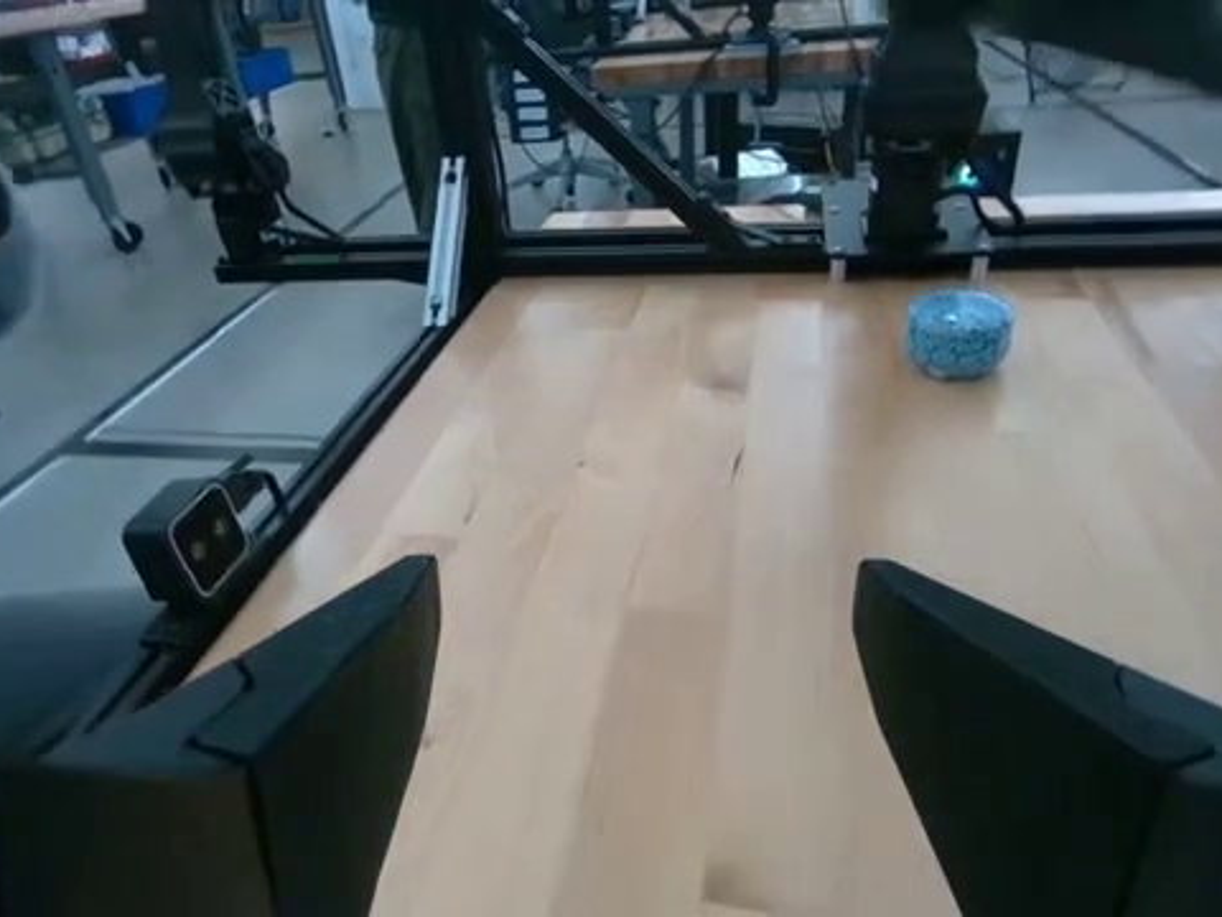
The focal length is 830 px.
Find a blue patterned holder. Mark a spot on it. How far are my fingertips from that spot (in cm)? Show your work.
Where the fingertips would meet: at (658, 595), depth ~ 10.9 cm
Blue patterned holder: at (958, 332), depth ~ 49.8 cm
Forward = object depth - fingertip depth = 49.8 - 10.9 = 38.9 cm
Right of the fingertips ~ 22.0 cm
Down from the fingertips ~ -9.2 cm
Distance = sqrt(forward**2 + right**2 + down**2) = sqrt(38.9**2 + 22.0**2 + (-9.2)**2) = 45.6 cm
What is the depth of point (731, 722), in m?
0.31
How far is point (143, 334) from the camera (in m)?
3.00
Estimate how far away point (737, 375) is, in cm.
54.7
